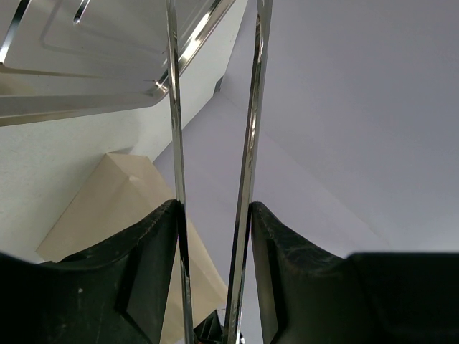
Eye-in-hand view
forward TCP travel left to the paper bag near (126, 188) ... 19.5 cm
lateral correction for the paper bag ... Left
